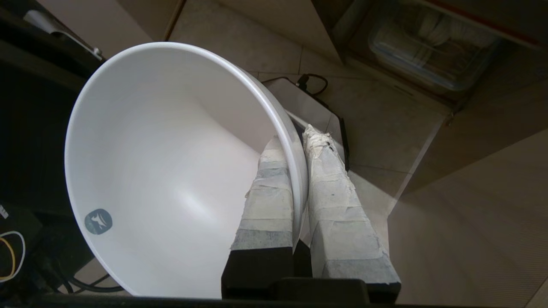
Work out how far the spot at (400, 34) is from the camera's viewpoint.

738 millimeters

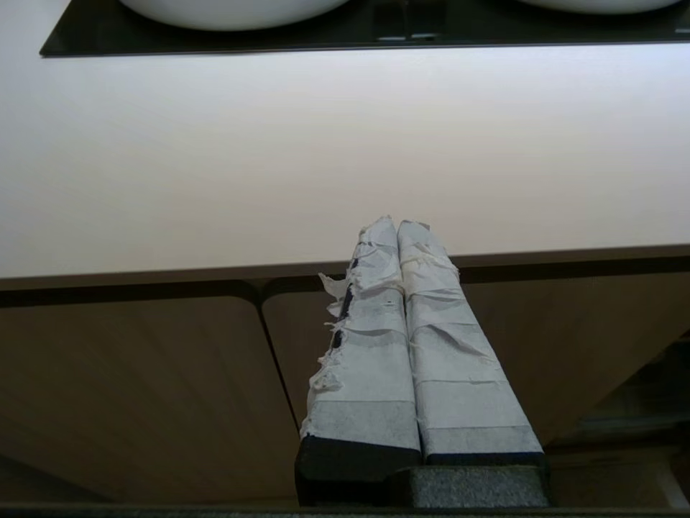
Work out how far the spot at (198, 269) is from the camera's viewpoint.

325 millimeters

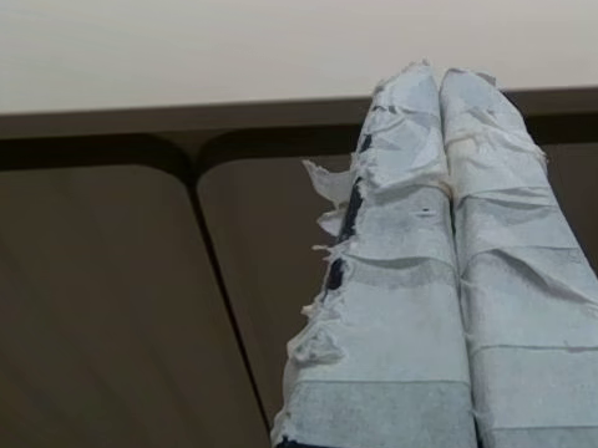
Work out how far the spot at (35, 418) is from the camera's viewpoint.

616 millimeters

